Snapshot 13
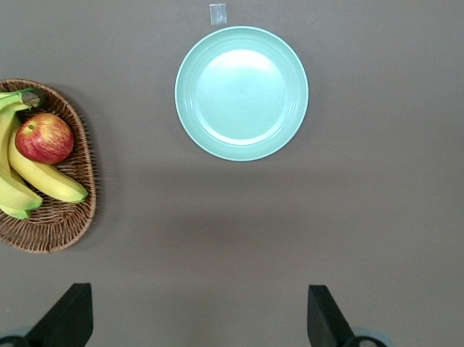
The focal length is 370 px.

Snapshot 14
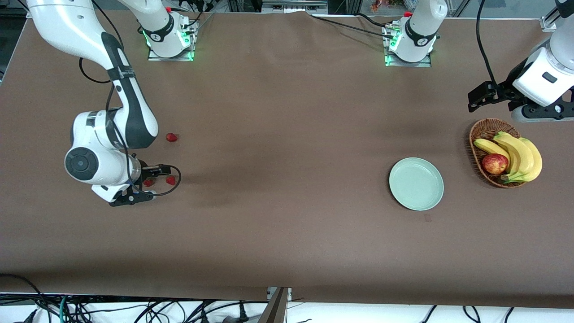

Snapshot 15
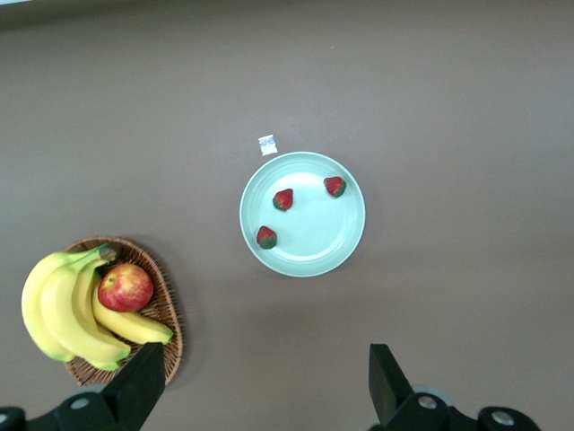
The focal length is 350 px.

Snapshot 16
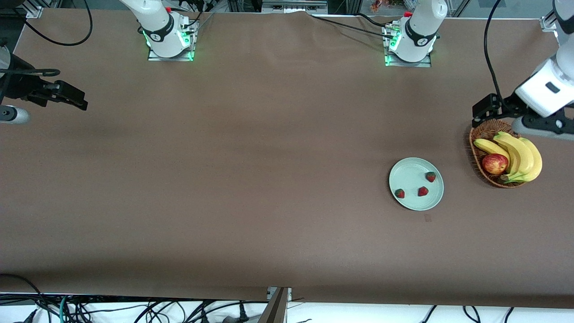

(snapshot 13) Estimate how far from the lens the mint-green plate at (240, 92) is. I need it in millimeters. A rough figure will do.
about 556 mm

